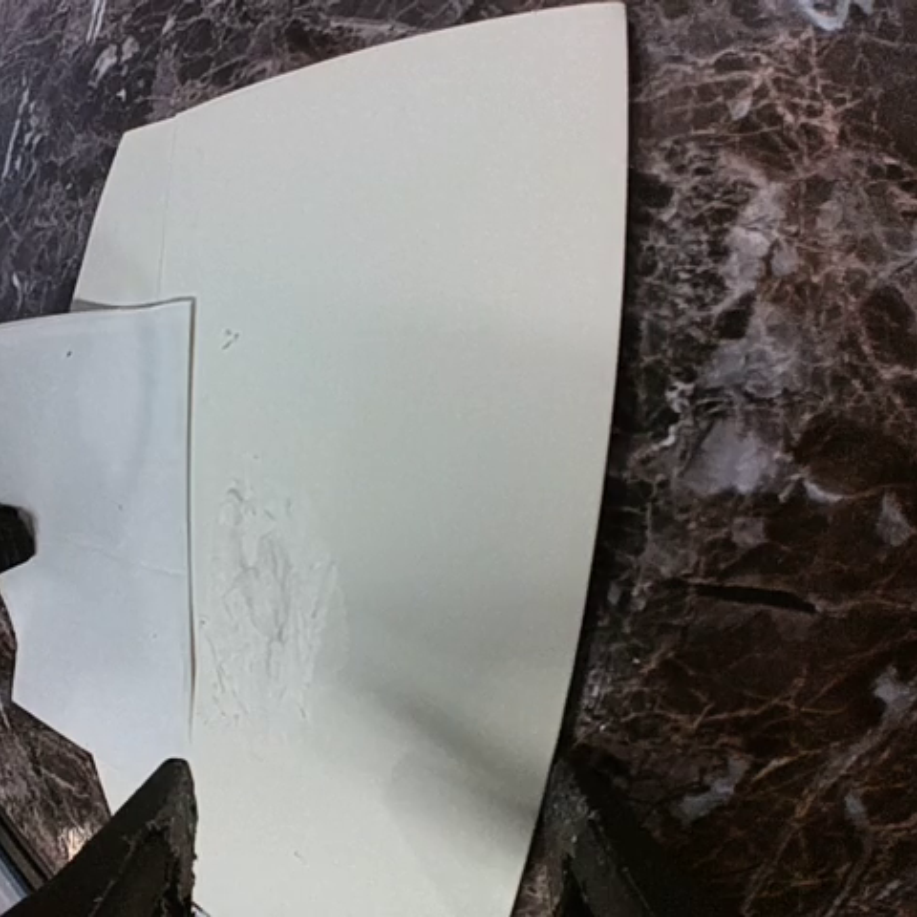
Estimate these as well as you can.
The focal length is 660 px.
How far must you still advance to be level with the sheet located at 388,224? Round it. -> About 5 cm.
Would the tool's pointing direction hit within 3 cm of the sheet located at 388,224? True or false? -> False.
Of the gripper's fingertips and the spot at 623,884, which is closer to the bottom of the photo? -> The spot at 623,884.
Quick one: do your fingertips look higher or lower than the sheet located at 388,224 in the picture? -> Lower.
